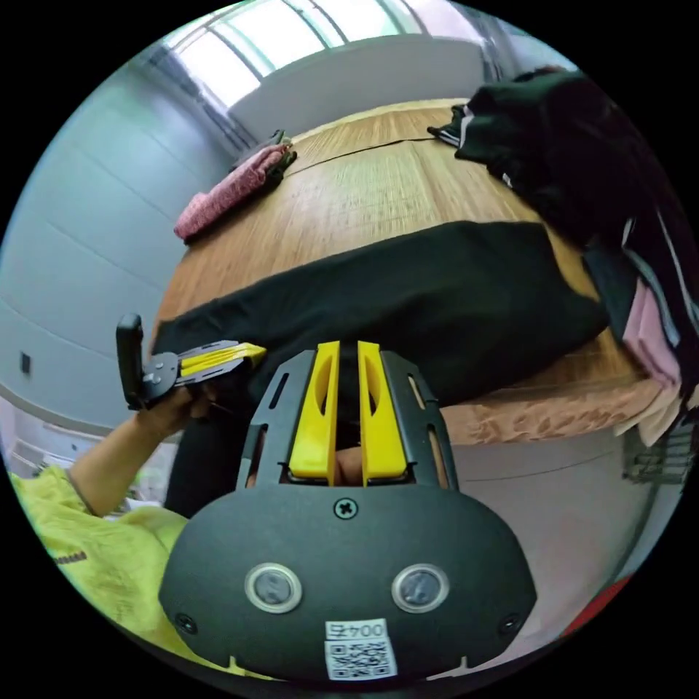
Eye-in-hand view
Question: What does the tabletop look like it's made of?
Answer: Wood

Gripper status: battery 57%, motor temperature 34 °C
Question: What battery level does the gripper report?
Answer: The gripper reports a battery level of 57%.

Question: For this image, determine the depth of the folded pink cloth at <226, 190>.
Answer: 61.6 cm.

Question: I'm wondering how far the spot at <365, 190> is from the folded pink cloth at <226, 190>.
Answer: 67.9 cm.

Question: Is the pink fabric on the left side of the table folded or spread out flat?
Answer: Folded up

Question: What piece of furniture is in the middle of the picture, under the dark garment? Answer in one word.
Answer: Table

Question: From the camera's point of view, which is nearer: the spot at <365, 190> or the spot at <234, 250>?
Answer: The spot at <365, 190>.

